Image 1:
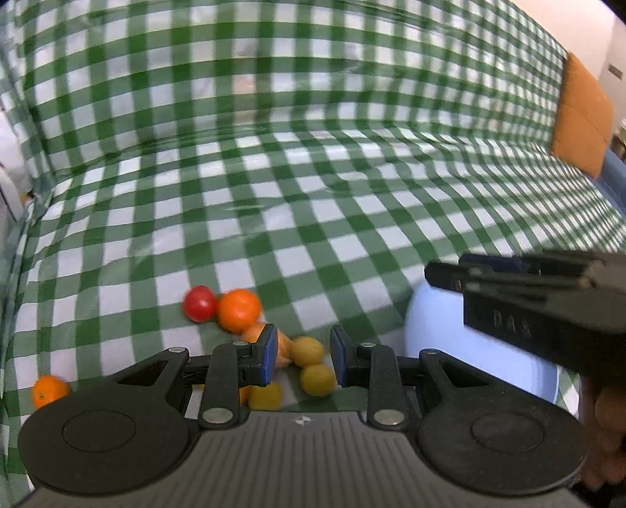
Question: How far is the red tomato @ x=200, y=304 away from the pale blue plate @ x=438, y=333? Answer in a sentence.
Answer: The straight-line distance between the red tomato @ x=200, y=304 and the pale blue plate @ x=438, y=333 is 216mm.

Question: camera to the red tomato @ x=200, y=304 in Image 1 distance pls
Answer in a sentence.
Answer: In camera coordinates, the red tomato @ x=200, y=304 in Image 1 has a depth of 225mm.

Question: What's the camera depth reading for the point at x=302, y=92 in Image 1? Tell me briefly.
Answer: The depth of the point at x=302, y=92 in Image 1 is 403mm.

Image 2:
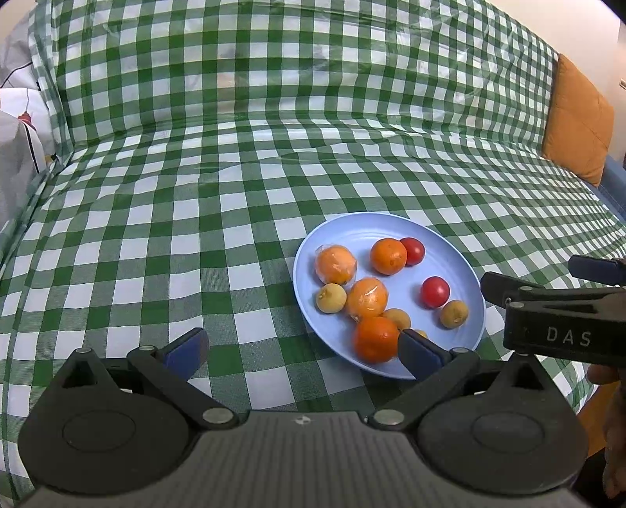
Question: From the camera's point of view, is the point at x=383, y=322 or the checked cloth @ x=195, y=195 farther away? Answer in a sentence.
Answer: For the checked cloth @ x=195, y=195 versus the point at x=383, y=322, the deeper object is the checked cloth @ x=195, y=195.

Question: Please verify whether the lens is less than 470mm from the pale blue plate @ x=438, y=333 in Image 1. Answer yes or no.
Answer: Yes

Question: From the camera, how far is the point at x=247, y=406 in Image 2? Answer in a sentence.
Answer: The point at x=247, y=406 in Image 2 appears at a camera distance of 193mm.

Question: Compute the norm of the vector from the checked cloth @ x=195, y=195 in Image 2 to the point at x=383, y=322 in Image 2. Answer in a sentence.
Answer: The actual distance between the checked cloth @ x=195, y=195 in Image 2 and the point at x=383, y=322 in Image 2 is close to 274mm.

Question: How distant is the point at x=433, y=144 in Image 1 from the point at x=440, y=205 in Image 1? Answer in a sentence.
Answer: The 3D distance between the point at x=440, y=205 in Image 1 and the point at x=433, y=144 in Image 1 comes to 178mm.

